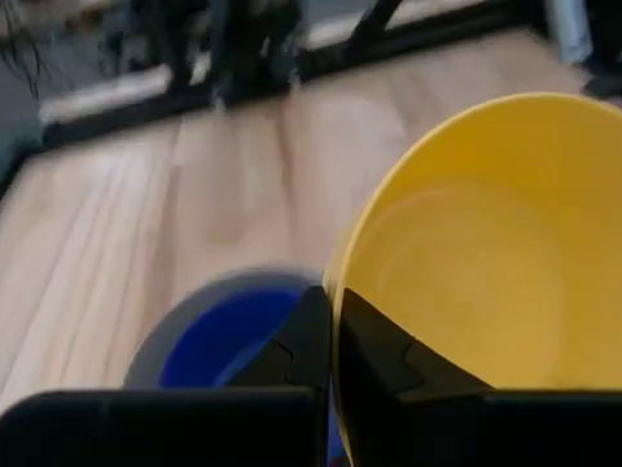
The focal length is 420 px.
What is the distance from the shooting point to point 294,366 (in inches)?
2.57

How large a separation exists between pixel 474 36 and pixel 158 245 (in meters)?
0.524

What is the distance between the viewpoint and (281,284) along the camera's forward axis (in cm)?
28.1

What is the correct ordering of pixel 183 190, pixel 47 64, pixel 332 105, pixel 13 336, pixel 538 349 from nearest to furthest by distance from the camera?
pixel 538 349, pixel 13 336, pixel 183 190, pixel 332 105, pixel 47 64

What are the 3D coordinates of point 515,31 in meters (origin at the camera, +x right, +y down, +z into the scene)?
(0.285, -0.282, 0.599)

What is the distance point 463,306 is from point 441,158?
5.1 cm

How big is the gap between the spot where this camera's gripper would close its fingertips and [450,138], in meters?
0.060

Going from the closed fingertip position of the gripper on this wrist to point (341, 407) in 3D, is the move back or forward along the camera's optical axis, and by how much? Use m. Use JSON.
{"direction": "back", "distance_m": 0.021}

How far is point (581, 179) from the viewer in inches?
5.41

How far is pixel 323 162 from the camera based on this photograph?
477mm

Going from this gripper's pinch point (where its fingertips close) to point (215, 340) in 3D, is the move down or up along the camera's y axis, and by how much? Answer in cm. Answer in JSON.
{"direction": "down", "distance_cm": 5.4}

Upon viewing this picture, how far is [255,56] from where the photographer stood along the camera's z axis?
0.561 metres

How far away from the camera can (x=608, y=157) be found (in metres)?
0.130

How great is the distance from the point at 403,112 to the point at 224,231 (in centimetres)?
26.3

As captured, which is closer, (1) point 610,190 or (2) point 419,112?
(1) point 610,190

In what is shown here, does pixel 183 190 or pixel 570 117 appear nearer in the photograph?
pixel 570 117

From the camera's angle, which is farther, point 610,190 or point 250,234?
point 250,234

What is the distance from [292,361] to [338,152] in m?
0.434

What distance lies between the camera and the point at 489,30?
2.003 feet

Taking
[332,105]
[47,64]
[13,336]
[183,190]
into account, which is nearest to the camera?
[13,336]

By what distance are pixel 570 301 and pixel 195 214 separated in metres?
0.382

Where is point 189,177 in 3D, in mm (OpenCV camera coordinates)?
(-150, -69, 512)

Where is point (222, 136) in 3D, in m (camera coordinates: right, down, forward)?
(-0.120, -0.129, 0.559)

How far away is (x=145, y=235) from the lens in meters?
0.450

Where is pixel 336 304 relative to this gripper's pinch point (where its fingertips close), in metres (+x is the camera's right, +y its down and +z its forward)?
(0.000, -0.005, -0.017)

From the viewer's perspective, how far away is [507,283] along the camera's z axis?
148 millimetres

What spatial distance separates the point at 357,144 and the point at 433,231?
1.184 feet
